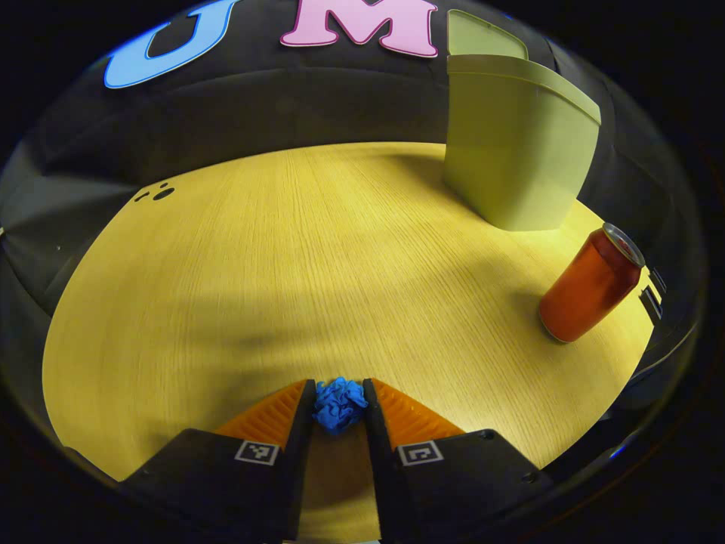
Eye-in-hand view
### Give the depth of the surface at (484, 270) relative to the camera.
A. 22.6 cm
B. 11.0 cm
A.

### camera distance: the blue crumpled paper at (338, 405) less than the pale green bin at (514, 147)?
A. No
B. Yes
B.

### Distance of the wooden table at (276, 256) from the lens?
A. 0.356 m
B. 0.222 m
B.

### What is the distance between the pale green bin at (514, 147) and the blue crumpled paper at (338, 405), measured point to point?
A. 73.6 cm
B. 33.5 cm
B.

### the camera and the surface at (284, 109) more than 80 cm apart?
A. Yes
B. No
B.

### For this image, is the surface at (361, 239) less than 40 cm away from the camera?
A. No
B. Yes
B.

